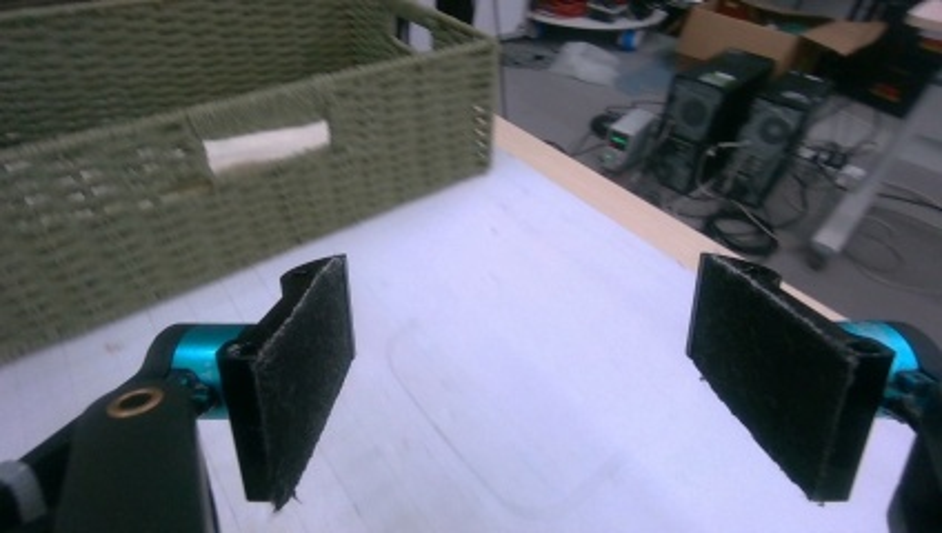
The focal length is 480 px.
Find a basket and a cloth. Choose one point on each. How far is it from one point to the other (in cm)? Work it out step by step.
Basket: at (167, 212), depth ≈ 29.6 cm
Cloth: at (267, 145), depth ≈ 31.4 cm
Difference in the image plane ≈ 7.1 cm
Depth difference = 31.4 - 29.6 = 1.8 cm
Distance = √(difference in the image plane² + depth difference²) = √(7.1² + 1.8²) = 7.3 cm
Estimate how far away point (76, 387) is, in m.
0.276
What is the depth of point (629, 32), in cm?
260.8
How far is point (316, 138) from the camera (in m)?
0.332
